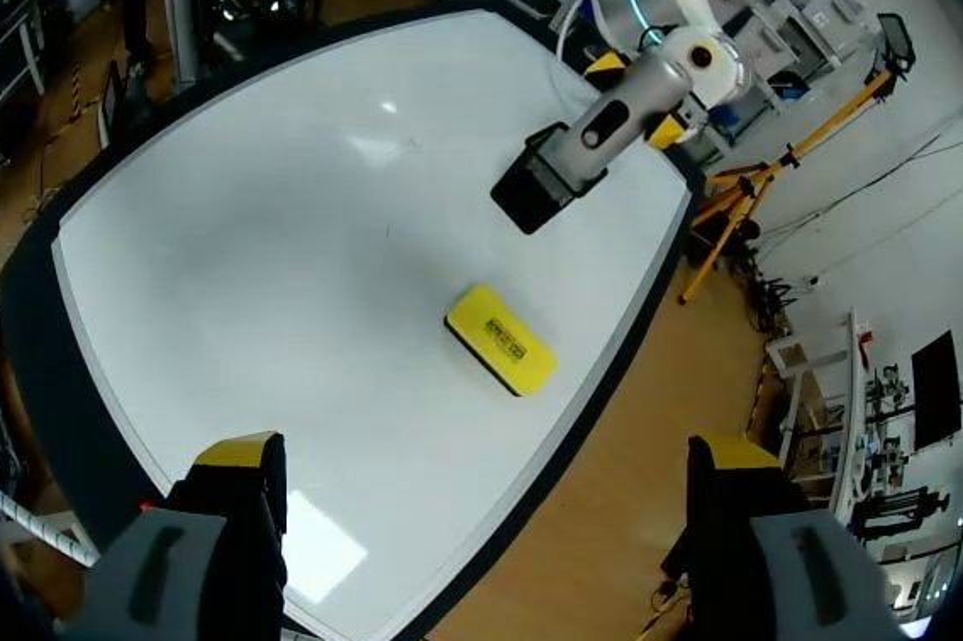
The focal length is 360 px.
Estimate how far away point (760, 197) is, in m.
1.594
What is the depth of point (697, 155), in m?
1.818
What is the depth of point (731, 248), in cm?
190.9
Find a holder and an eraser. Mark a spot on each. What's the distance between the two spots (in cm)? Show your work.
Holder: pixel (529, 192), depth ~ 37.0 cm
Eraser: pixel (504, 341), depth ~ 32.4 cm
Offset across the image ~ 15.3 cm
Depth offset = 37.0 - 32.4 = 4.6 cm
Total distance = sqrt(offset across the image**2 + depth offset**2) = sqrt(15.3**2 + 4.6**2) = 16.0 cm
